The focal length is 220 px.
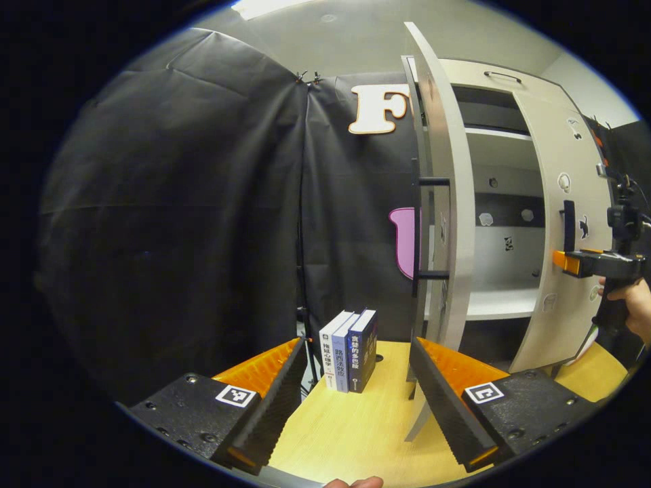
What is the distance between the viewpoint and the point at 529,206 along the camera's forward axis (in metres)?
0.460

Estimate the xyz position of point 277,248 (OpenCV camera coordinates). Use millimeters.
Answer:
(-152, 16, 675)

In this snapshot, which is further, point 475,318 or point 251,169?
point 251,169

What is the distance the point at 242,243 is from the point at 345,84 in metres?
0.827

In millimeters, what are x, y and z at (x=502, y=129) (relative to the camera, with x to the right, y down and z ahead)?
(586, -466, 455)

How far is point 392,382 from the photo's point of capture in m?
0.510

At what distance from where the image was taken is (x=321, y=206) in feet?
2.415

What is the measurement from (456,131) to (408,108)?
71.1 cm

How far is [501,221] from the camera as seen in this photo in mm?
508

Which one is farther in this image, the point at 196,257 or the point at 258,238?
the point at 258,238

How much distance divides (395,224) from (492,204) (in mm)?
342

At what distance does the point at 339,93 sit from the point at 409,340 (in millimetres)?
1196

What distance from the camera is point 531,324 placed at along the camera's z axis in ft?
0.865

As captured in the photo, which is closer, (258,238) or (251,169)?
(251,169)

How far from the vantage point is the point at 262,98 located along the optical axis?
52.4cm

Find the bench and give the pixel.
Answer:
(357, 420)

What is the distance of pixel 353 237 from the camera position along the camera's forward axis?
2.455ft

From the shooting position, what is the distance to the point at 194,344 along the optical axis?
42.7 centimetres
